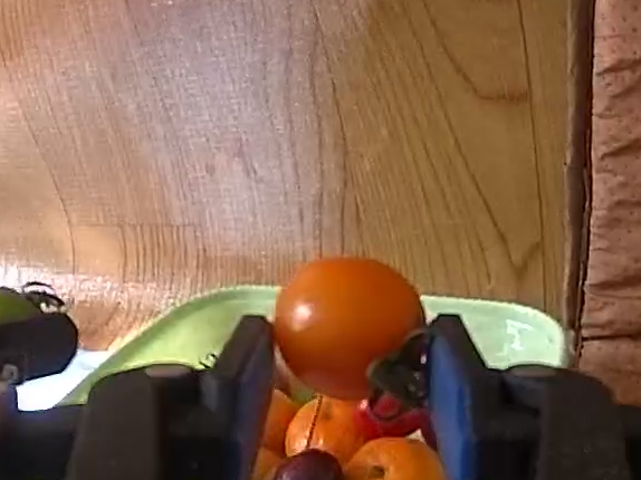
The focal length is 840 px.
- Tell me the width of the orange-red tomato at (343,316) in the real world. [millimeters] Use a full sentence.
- The width of the orange-red tomato at (343,316) is 22 mm.
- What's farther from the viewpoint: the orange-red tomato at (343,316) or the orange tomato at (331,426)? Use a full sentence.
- As for the orange-red tomato at (343,316) and the orange tomato at (331,426), the farther away is the orange tomato.
